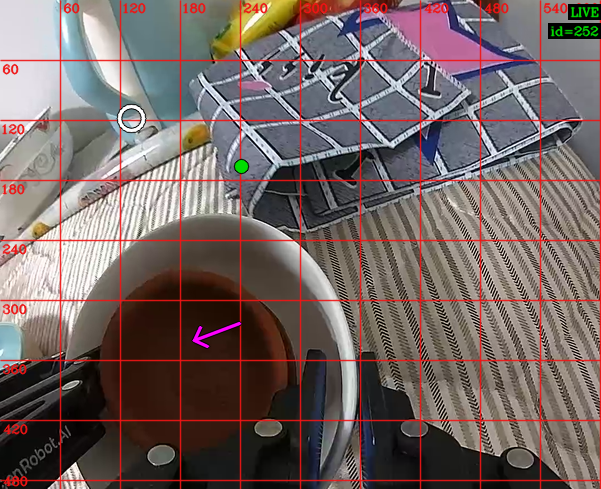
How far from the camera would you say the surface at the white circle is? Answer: 30.9cm
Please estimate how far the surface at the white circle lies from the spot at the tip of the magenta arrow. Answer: 28.5cm
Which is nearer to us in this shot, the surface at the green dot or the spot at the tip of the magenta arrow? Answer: the spot at the tip of the magenta arrow
